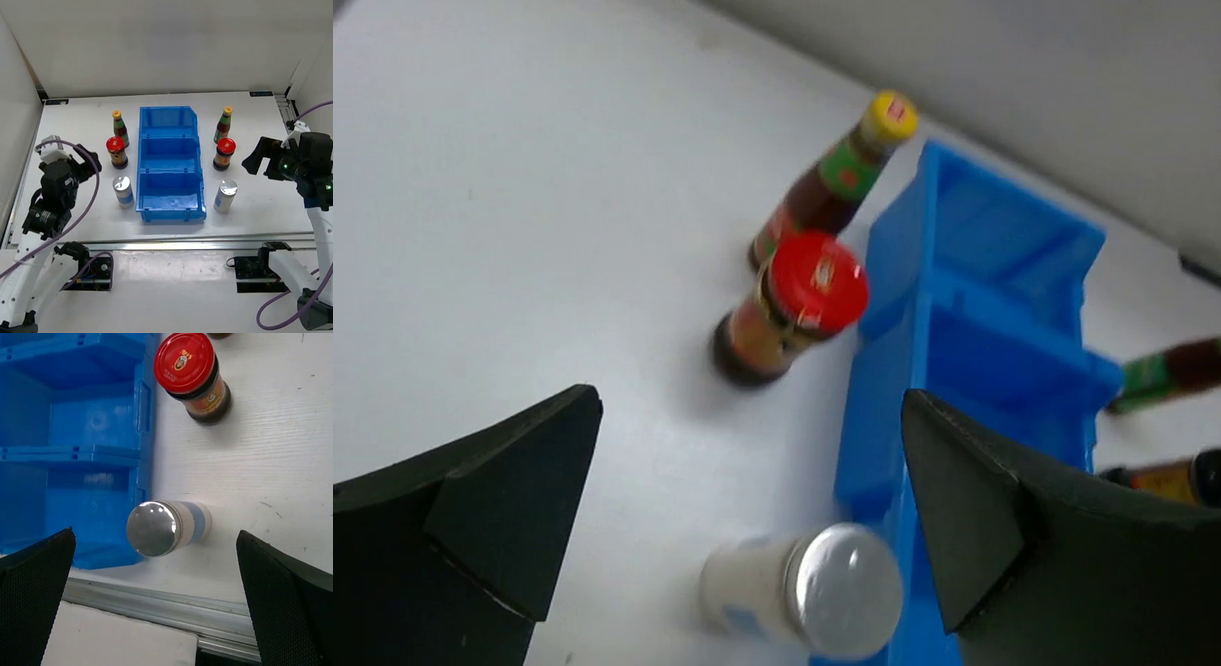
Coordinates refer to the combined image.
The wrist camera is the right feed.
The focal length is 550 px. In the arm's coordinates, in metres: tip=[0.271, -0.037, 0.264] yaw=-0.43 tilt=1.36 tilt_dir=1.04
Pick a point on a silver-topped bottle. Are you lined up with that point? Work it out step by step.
Silver-topped bottle: pixel (805, 590)
Spot straight below the gripper: (599, 515)
Error right in the image ≈ 0.073 m
Error up in the image ≈ -0.046 m
Image right, in the arm's axes = (cos(yaw), sin(yaw)) = (cos(-0.43), sin(-0.43)) = (0.909, -0.417)
Image up, in the arm's axes = (-sin(yaw), cos(yaw)) = (0.417, 0.909)
Move = error right * image right + error up * image up = 0.073 * (0.909, -0.417) + (-0.046) * (0.417, 0.909) = (0.047, -0.072) m
New position = tip + move = (0.271, -0.037) + (0.047, -0.072) = (0.318, -0.109) m
Length of the move = sqrt(0.047^2 + (-0.072)^2) = 0.086 m
Lined up (within 0.02 m)? 0.086 >= 0.02, so no
